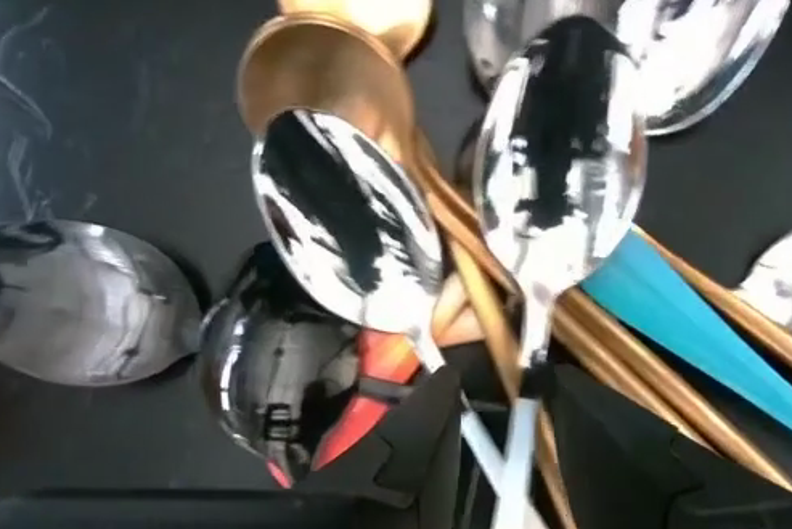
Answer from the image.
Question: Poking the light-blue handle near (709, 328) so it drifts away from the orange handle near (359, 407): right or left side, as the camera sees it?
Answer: left

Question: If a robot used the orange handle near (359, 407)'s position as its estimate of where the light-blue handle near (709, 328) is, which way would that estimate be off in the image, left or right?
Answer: left

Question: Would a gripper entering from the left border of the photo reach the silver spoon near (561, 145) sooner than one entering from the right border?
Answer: no

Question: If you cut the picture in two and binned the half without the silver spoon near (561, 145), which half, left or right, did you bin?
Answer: left

